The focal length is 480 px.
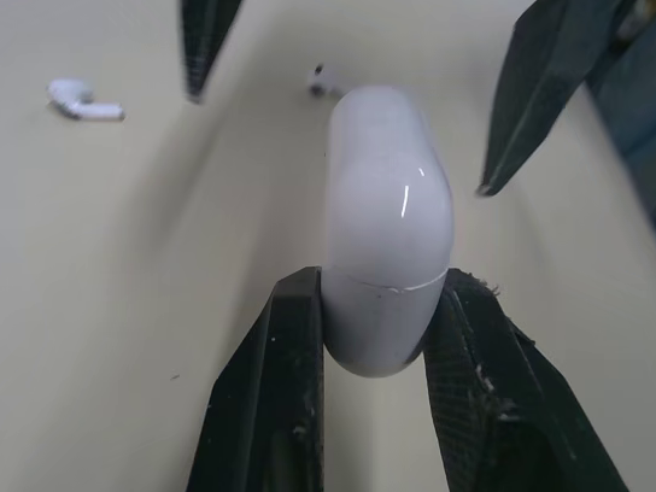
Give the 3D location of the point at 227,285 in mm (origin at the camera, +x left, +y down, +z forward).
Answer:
(32, 12, 150)

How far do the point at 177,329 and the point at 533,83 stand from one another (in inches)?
4.35

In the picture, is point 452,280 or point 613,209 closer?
point 452,280

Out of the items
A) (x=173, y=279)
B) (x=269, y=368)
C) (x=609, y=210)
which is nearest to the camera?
(x=269, y=368)

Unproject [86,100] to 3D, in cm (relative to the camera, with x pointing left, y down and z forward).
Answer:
(10.4, -6.3, 20.4)

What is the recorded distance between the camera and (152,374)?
0.407 feet

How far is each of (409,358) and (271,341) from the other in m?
0.026

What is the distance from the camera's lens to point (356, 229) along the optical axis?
0.224 feet

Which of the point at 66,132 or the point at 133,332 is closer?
the point at 133,332

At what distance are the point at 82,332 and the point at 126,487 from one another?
4.5 centimetres

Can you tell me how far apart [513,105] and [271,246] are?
0.300 feet

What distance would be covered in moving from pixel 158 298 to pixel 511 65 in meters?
0.114

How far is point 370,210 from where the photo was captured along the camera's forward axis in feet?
0.221

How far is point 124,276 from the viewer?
0.475 feet

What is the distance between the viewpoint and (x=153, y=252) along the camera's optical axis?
0.153 m

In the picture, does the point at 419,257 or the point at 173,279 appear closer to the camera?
the point at 419,257

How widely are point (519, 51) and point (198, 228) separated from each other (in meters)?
0.112

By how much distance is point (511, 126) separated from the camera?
0.103 metres

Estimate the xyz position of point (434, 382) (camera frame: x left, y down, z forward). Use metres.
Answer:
(-0.017, 0.022, 0.077)

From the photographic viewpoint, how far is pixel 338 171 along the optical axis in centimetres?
7.3

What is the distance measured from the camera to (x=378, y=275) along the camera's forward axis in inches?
2.70

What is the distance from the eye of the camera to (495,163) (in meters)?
0.107

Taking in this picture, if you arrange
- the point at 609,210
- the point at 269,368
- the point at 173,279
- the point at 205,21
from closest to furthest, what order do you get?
the point at 269,368
the point at 205,21
the point at 173,279
the point at 609,210
